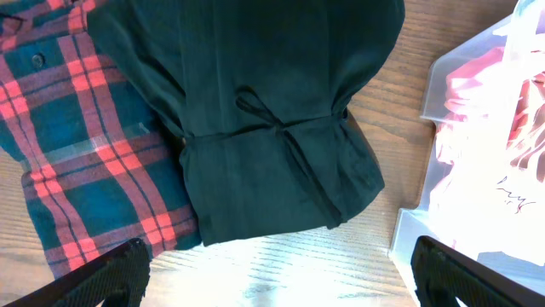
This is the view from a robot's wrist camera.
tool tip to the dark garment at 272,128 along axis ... 17.0 centimeters
